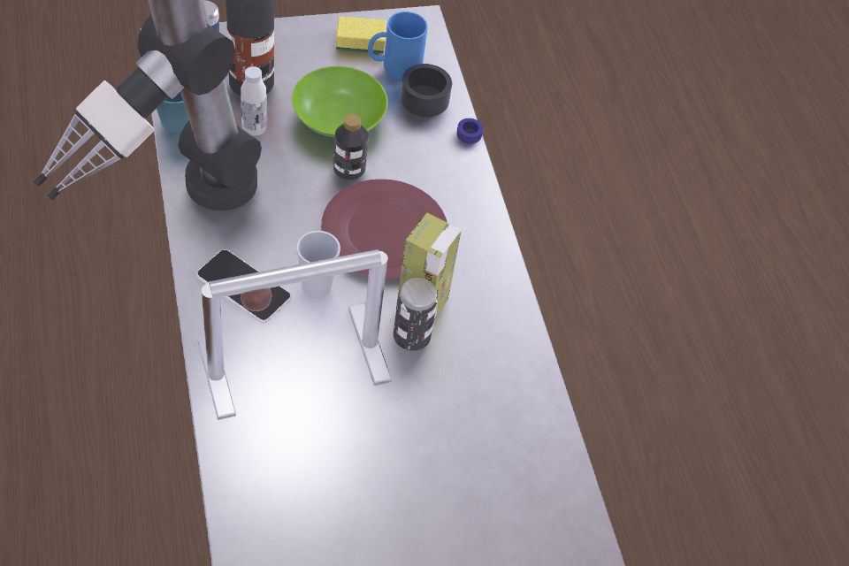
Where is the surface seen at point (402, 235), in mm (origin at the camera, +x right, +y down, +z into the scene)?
(-39, -86, 2302)

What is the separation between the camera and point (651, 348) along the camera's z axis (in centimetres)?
330.9

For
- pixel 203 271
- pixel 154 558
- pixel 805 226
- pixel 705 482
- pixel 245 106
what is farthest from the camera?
pixel 805 226

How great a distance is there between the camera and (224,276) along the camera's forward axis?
2205 millimetres

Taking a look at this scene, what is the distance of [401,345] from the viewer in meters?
2.15

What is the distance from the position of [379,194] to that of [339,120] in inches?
7.93

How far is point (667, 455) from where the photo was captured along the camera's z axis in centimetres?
312.3

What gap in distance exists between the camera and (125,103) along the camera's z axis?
1903 millimetres

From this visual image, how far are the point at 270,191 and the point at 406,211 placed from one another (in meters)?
0.25

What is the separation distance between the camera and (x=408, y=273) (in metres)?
2.12

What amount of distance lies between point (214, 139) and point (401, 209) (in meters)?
0.37

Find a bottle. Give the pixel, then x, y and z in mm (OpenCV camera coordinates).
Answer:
[350, 149], at (-134, -243, 2307)

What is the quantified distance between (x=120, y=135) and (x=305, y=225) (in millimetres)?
481

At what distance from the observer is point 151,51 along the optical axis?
1901 millimetres

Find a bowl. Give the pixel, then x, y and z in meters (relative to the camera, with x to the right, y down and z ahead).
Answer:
(338,98), at (-0.169, -0.361, 2.490)

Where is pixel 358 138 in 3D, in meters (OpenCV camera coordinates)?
(-0.119, -0.261, 2.302)

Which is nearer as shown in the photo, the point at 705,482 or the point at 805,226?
the point at 705,482

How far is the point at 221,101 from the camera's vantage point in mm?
2102

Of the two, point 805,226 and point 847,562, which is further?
point 805,226
